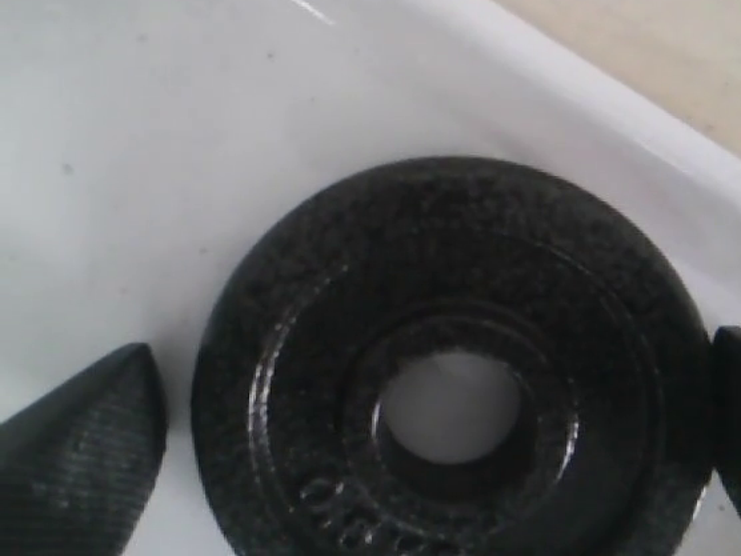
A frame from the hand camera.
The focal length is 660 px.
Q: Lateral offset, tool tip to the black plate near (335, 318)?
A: 1.6 centimeters left.
